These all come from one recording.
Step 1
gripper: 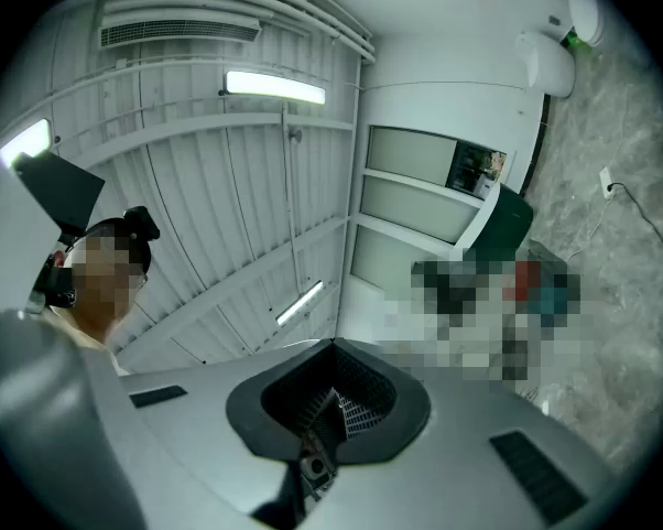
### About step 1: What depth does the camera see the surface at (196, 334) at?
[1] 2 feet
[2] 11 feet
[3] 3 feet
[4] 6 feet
[4] 6 feet

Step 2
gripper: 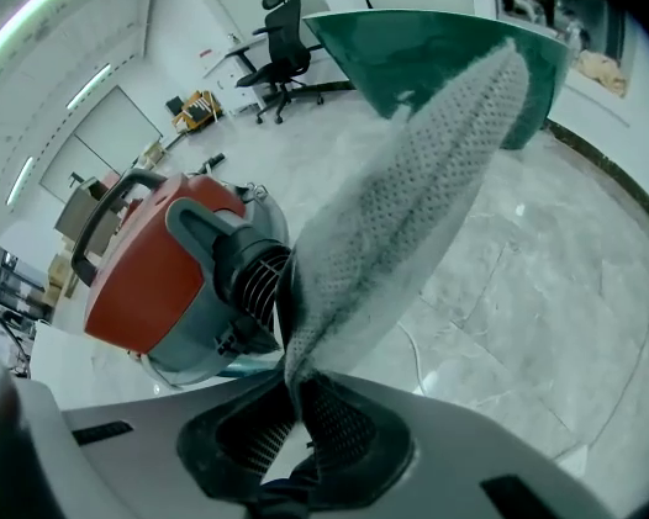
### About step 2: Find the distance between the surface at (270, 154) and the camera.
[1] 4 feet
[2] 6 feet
[1] 4 feet

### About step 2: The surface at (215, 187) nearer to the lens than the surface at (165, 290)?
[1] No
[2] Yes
[1] No

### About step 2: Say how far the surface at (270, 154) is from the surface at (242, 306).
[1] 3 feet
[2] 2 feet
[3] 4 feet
[3] 4 feet

